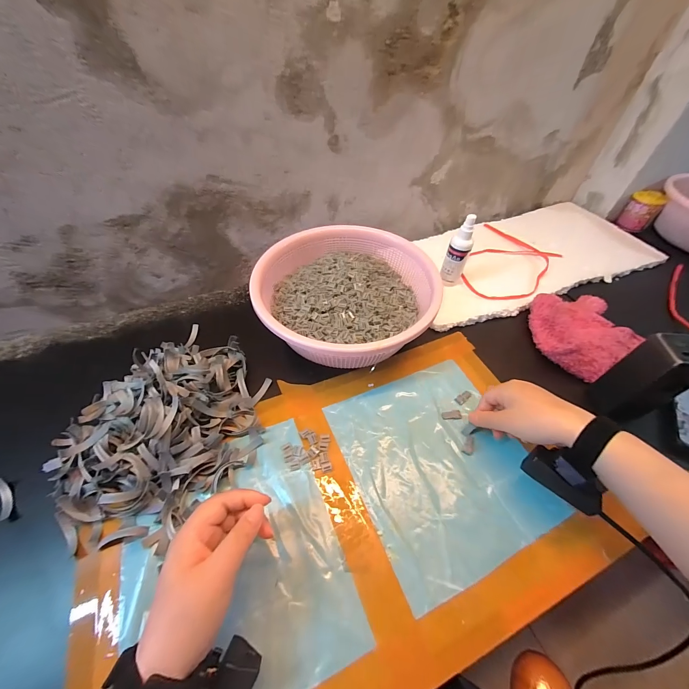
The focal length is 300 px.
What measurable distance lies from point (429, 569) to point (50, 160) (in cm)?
62.9

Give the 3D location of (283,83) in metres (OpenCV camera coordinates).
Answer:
(-0.079, -0.338, 0.393)

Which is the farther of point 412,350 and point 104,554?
point 412,350

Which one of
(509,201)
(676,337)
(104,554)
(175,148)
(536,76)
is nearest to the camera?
(104,554)

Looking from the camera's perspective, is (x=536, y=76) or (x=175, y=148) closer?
(x=175, y=148)

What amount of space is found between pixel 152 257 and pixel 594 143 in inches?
36.38

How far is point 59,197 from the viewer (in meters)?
0.384

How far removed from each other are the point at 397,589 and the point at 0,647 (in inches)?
29.07

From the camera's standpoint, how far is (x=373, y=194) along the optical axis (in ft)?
1.842

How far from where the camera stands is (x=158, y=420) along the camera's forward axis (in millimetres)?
351

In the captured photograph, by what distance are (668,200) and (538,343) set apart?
0.510 m

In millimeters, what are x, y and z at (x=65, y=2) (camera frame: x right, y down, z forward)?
(-265, -324, 288)

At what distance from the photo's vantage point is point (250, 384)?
1.455 ft

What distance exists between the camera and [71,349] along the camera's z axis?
1.679 ft

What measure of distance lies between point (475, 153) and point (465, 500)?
58.9cm

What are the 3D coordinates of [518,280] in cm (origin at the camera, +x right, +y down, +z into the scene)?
(33.5, -12.3, 58.4)

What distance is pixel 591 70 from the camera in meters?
0.546

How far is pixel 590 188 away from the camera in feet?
2.397

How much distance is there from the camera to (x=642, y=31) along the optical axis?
1.726ft

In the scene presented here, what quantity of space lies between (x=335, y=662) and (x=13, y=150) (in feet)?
2.016

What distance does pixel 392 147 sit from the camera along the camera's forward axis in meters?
0.519

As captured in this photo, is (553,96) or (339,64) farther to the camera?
(553,96)

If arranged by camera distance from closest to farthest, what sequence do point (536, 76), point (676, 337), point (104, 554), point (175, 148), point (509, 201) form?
point (104, 554) < point (676, 337) < point (175, 148) < point (536, 76) < point (509, 201)
